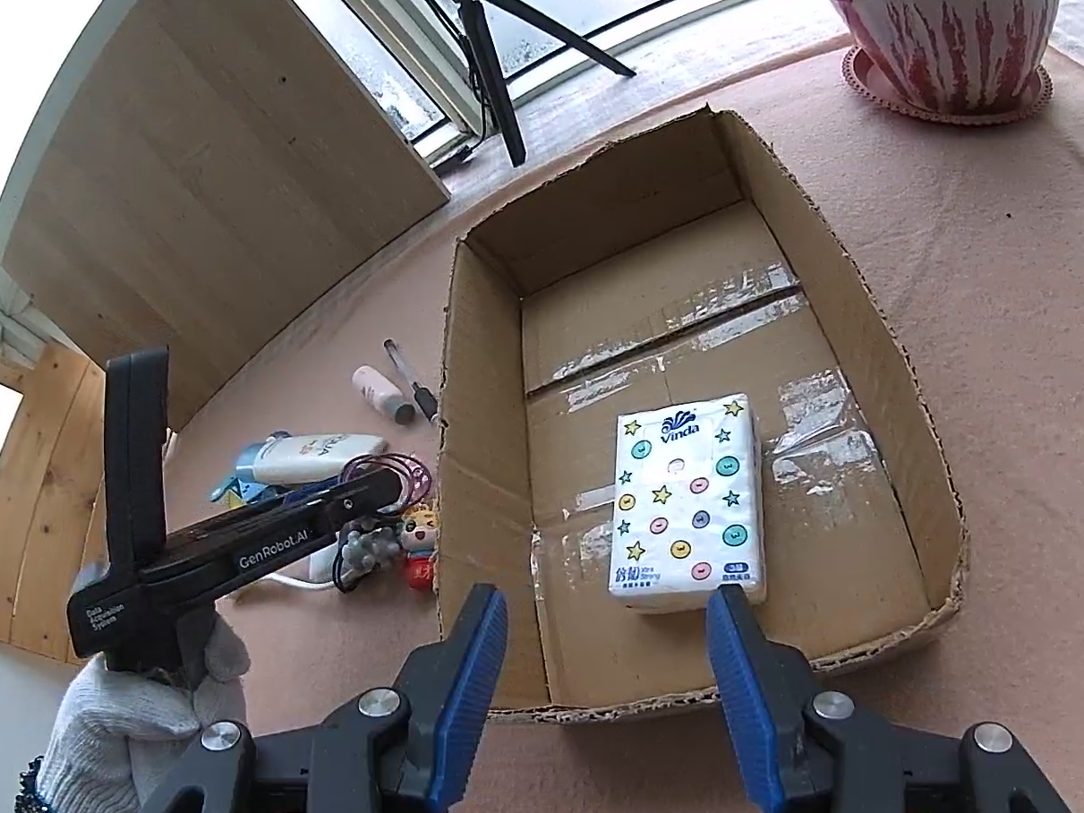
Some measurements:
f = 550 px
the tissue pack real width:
0.054 meters
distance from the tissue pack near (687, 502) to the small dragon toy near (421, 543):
0.155 meters
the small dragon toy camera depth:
0.277 meters
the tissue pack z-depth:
0.189 meters
